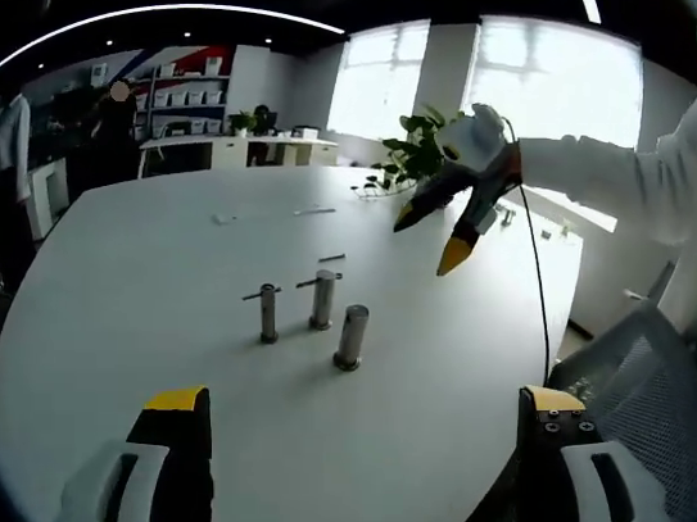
Which of the leafy plant at x=419, y=153 and the spot at pixel x=484, y=180 is at the greater distance from the camera? Answer in JSON.
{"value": "leafy plant at x=419, y=153"}
Which of the spot at pixel x=494, y=377 and the spot at pixel x=449, y=290 is at the greater distance from the camera? Answer in JSON.
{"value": "spot at pixel x=449, y=290"}
Which of the spot at pixel x=493, y=298 and the spot at pixel x=389, y=449 is at the greater distance from the camera? Answer in JSON.
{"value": "spot at pixel x=493, y=298"}
Which of the spot at pixel x=422, y=488 and the spot at pixel x=535, y=405 is at the greater distance from the camera? Answer in JSON.
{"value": "spot at pixel x=422, y=488"}
what is distance between the spot at pixel x=389, y=449 and the spot at pixel x=422, y=488
[millimeters] Answer in JSON.
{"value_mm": 44}
